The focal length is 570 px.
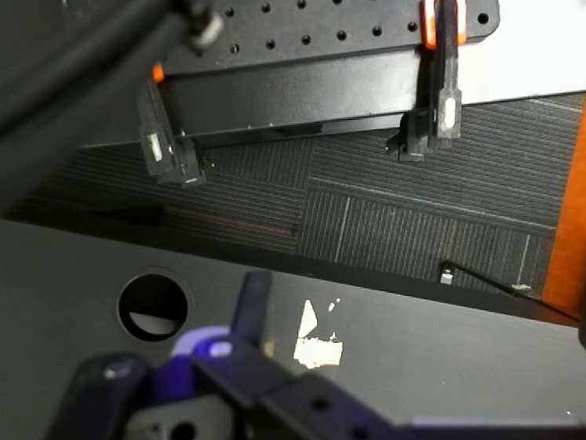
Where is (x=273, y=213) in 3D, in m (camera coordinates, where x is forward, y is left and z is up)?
(1.403, 0.047, 0.016)

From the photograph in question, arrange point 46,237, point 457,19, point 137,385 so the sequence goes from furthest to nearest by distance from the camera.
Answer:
point 46,237, point 457,19, point 137,385

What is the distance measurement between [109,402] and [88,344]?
1.849 feet

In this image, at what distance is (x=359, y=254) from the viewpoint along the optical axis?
140.9cm

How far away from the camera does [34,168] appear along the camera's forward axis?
0.544 feet

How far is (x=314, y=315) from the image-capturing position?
61.9 centimetres

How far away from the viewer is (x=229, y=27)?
1.341 ft

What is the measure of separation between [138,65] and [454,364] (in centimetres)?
54.0

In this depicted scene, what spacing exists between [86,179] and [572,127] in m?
1.193

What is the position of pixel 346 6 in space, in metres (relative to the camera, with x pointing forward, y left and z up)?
(0.406, -0.038, 0.150)

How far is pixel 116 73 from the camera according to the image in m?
0.173

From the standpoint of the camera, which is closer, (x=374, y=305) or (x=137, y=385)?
(x=137, y=385)

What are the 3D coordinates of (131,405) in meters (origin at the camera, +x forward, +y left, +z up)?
(0.100, 0.028, -0.032)

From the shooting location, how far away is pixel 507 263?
55.62 inches

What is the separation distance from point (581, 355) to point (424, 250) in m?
0.793

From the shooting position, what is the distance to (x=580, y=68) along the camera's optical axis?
417mm

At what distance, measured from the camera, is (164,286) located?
24.54 inches

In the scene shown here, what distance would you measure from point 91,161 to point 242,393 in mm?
1378

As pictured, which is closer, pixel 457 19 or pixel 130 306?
pixel 457 19

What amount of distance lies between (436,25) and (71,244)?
16.98 inches

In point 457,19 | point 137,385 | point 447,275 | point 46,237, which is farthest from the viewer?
point 447,275

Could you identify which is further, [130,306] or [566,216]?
[566,216]

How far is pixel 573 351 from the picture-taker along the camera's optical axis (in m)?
0.620
